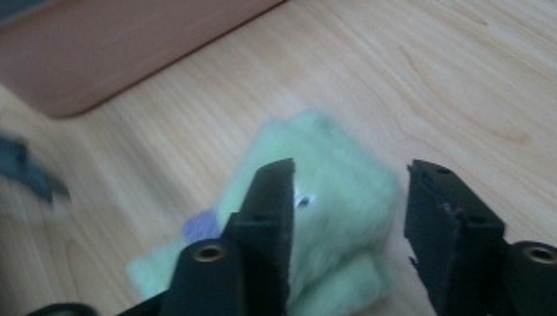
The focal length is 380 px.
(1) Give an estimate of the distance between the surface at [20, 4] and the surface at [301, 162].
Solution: 5.8 in.
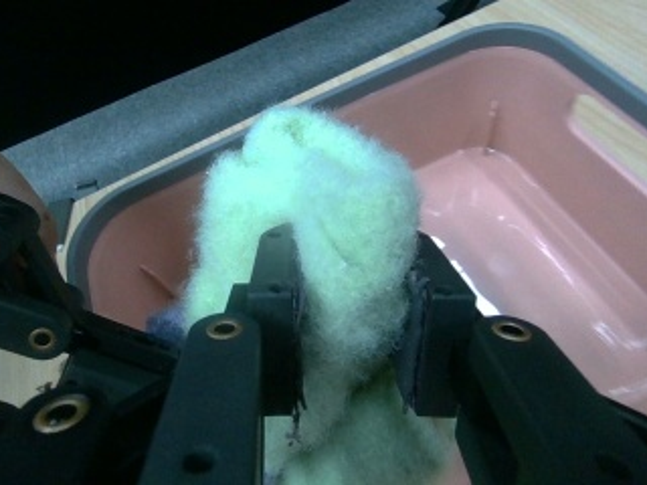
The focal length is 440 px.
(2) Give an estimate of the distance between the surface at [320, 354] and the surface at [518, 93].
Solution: 9.0 in.
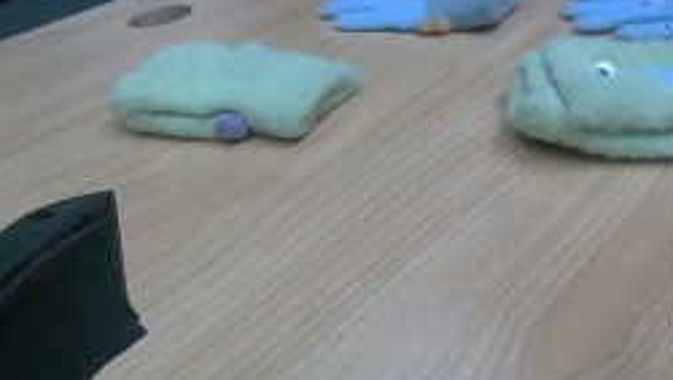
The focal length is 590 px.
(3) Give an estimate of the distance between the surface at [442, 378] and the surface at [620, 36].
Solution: 8.9 in.
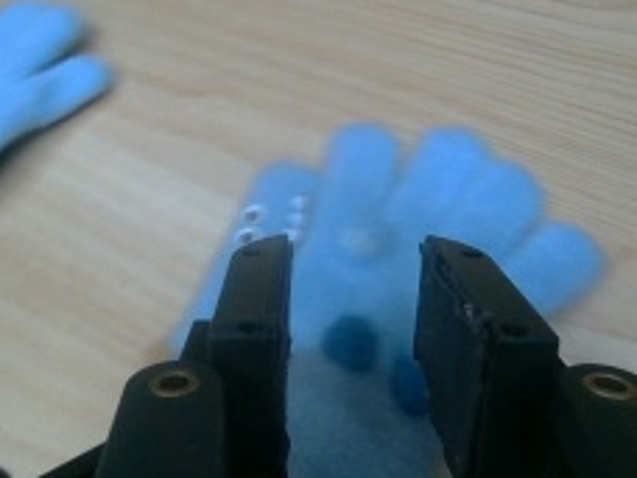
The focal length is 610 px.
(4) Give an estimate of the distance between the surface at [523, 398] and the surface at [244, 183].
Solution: 4.7 in.
